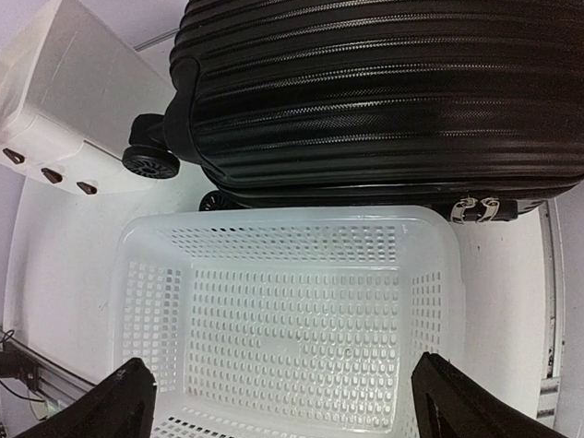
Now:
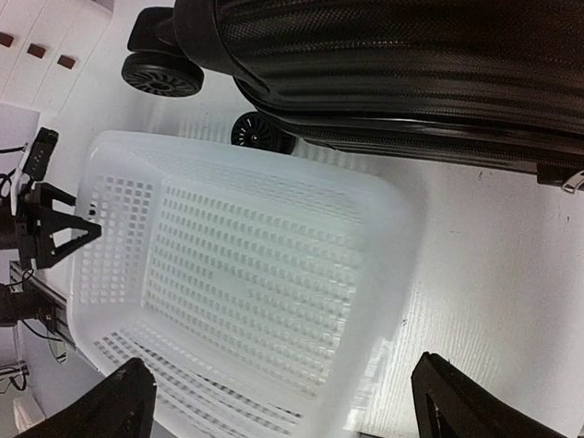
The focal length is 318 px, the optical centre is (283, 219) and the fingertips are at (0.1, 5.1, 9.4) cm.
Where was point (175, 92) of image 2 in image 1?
[159, 175]
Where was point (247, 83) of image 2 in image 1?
[211, 170]
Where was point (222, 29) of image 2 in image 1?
[195, 137]
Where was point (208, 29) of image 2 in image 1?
[185, 136]
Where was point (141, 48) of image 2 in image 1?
[138, 143]
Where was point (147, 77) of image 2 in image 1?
[140, 164]
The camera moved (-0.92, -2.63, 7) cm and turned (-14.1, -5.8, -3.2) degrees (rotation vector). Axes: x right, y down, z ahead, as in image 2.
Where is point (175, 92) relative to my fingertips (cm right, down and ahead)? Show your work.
In image 1: (159, 175)
Lens distortion: noticeable, but triangulation still works here
Corrected for the turn = (159, 175) rotated by (14.1, 5.8, 3.2) degrees = (193, 87)
Disparity in x = 193 − 175 = 18 px
Pixels from centre = 193 − 283 = -90 px
Depth = (focal length × move right − pixels from centre × move ahead) / disparity = (318 × (-0.92) − (-90) × 7) / 18 = (-292.56 − (-630)) / 18 = 337.44 / 18 = 18.7 cm
Right of the camera ≈ -7.0 cm
Down from the camera ≈ -8.2 cm
Offset = (right, down, depth) − fingertips = (-7.0, -8.2, 18.7) − (0.1, 5.1, 9.4) = (-7.1, -13.3, 9.3) cm
Between the fingers? no
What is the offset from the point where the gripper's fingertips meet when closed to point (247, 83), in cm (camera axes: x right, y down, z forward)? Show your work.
In image 1: (211, 170)
Lens distortion: small
Corrected for the turn = (211, 170) rotated by (14.1, 5.8, 3.2) degrees = (246, 83)
Disparity in x = 246 − 247 = -1 px, too small to triangulate
Depth by eye ≈ 14.6 cm
Right of the camera ≈ -1.8 cm
Down from the camera ≈ -6.7 cm
Offset = (right, down, depth) − fingertips = (-1.8, -6.7, 14.6) − (0.1, 5.1, 9.4) = (-1.9, -11.8, 5.2) cm
Between the fingers? no
